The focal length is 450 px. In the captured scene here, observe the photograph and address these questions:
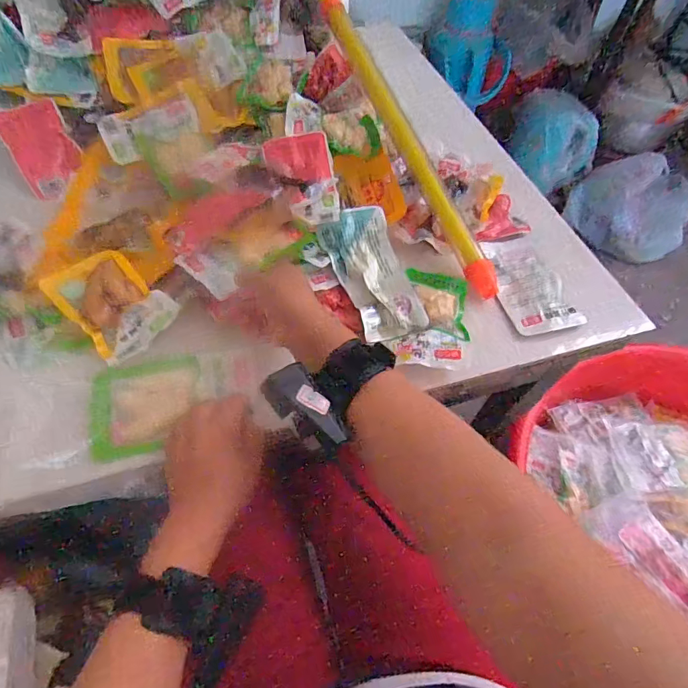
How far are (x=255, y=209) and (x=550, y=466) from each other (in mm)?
642

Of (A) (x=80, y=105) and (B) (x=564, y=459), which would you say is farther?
(B) (x=564, y=459)

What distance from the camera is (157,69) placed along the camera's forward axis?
58.2cm

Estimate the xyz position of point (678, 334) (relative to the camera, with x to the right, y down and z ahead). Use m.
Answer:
(0.935, -0.027, 1.264)

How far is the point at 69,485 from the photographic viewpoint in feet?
1.19

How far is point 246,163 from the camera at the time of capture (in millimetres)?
520

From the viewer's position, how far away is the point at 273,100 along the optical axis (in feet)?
1.92

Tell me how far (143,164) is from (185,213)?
11.3 cm

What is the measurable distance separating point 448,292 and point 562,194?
914 mm

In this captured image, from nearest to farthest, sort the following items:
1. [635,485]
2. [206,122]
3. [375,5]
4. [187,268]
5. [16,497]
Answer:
[16,497]
[187,268]
[206,122]
[635,485]
[375,5]

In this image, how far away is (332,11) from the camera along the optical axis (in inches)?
23.33

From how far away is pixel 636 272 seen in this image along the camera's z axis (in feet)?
4.03

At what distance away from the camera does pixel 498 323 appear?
494mm

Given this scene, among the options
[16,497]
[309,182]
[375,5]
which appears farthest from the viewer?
[375,5]

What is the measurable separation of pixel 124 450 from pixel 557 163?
117.5 centimetres

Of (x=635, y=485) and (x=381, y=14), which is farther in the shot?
(x=381, y=14)

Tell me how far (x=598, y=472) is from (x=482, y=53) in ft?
2.98

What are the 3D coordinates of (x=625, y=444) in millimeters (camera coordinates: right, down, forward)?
(495, 176, 795)

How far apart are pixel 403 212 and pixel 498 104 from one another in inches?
31.32

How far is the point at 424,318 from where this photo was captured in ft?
1.55

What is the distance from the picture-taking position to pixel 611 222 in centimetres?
118.3

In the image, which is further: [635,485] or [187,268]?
[635,485]

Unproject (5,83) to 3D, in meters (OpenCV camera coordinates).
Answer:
(-0.423, -0.326, 0.566)
